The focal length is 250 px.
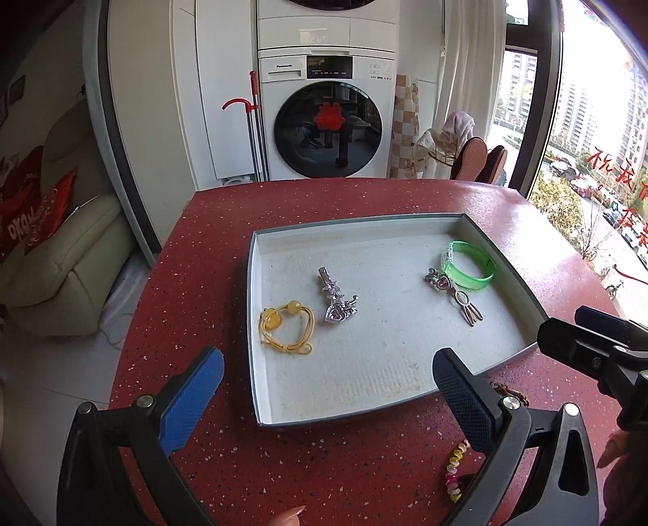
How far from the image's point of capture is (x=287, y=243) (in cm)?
29.2

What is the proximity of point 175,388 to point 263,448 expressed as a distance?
12.2 centimetres

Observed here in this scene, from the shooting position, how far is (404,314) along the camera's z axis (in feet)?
0.77

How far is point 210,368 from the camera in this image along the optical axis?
0.306 ft

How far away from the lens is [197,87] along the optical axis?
715 mm

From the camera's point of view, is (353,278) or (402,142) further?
(402,142)

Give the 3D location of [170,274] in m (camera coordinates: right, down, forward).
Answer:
(-0.204, -0.002, 0.281)

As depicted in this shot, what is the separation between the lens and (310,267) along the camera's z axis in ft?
0.92

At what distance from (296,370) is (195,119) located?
1003mm

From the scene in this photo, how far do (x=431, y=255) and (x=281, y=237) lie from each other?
18.6cm

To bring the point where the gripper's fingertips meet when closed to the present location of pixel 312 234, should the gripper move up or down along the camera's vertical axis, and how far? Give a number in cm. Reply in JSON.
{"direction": "up", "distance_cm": 8.4}

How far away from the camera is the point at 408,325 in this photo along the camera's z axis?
226mm

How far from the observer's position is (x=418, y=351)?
20.7 cm

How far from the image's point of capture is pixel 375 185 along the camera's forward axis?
43.8 centimetres

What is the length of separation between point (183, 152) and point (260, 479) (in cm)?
92.3

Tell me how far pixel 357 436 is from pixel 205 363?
0.13 m

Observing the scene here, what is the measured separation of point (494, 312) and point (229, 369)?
0.28m

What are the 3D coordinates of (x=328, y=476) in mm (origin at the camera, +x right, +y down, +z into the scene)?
(1, 144, 139)

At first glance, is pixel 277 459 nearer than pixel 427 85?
Yes

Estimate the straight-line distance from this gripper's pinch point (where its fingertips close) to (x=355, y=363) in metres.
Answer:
0.08

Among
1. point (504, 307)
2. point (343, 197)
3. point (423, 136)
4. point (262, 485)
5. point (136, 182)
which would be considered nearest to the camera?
point (262, 485)

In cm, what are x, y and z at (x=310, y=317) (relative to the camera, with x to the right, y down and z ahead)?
(-1.4, 3.6, 22.2)

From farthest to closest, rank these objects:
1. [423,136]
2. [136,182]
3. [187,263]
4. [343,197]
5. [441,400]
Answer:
1. [423,136]
2. [136,182]
3. [343,197]
4. [187,263]
5. [441,400]

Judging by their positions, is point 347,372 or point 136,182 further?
point 136,182

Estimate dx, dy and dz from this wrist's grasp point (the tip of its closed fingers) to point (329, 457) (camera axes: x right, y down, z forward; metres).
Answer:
(0.002, 0.098, 0.019)

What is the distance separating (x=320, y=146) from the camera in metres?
1.04

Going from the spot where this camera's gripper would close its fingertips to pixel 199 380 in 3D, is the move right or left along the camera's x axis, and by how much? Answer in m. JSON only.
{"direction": "left", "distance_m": 0.050}
